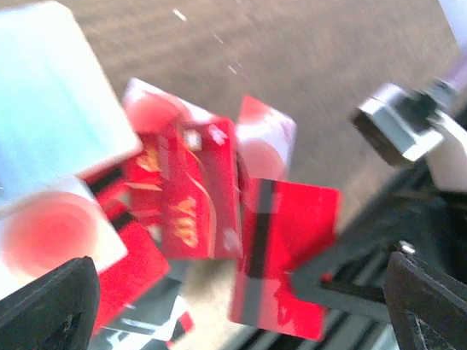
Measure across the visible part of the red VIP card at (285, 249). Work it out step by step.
Actual size ≈ 8.2 cm
Edges: (275, 331), (294, 184)
Apparent size = √((294 - 275)² + (331 - 184)²) = 148 px
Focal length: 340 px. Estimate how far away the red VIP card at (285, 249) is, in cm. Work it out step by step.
Distance from the camera = focal length × actual size / apparent size = 340 × 8.2 / 148 = 18.8 cm
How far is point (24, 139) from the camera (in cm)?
17.9
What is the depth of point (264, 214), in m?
0.198
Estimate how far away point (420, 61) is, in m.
0.436
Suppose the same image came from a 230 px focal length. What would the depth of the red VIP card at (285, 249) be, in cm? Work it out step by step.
Distance from the camera = focal length × actual size / apparent size = 230 × 8.2 / 148 = 12.7 cm
